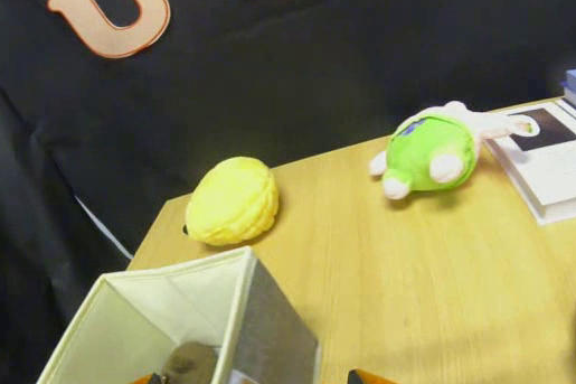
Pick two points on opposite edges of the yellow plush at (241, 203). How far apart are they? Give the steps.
Real size ≈ 14.3 cm
Endpoints: (187, 203), (280, 203)
Apparent size = 280 - 187 = 93 px
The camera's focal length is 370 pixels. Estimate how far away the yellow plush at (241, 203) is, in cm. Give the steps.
Distance = focal length × real size / apparent size = 370 × 14.3 / 93 = 56.9 cm
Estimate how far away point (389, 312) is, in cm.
36.0
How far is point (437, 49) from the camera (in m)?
0.572
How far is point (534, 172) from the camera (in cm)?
35.7
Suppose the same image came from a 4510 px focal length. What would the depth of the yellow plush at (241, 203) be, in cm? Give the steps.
Distance = focal length × real size / apparent size = 4510 × 14.3 / 93 = 693.5 cm
